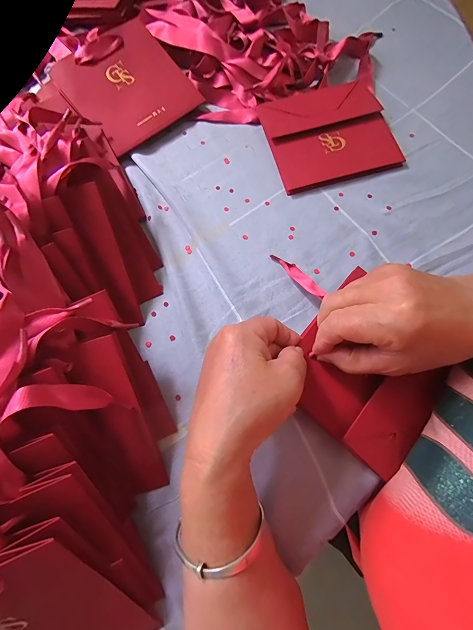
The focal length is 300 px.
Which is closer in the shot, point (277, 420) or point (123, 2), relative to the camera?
point (277, 420)

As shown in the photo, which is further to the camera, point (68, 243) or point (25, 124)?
point (25, 124)

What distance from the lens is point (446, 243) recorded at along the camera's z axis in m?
0.309

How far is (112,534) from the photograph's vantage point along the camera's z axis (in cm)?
19.6

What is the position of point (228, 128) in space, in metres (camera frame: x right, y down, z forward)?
(-0.011, -0.243, 0.392)

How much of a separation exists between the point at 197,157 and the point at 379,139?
0.724ft

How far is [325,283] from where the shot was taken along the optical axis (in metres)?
0.306

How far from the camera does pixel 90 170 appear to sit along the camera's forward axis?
278mm

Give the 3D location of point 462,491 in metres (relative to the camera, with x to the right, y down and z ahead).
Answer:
(0.139, 0.109, 0.185)

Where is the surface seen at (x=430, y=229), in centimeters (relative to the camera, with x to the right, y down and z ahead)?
(20.5, -9.0, 31.7)

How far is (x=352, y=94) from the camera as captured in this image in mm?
377

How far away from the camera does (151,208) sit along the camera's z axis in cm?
34.8

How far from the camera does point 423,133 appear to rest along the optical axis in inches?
14.38

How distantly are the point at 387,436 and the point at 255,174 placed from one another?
0.311 meters

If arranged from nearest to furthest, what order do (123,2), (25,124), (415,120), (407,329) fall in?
(407,329) → (25,124) → (415,120) → (123,2)

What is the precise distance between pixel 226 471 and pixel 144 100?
440mm

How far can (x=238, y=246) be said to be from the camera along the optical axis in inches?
12.98

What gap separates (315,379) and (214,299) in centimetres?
12.8

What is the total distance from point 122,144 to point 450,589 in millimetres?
488

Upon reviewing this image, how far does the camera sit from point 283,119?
0.371 metres

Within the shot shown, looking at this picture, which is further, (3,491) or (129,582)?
(129,582)

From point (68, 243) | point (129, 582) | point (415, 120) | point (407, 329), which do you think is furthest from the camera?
point (415, 120)

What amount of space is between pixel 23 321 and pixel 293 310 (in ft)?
0.746
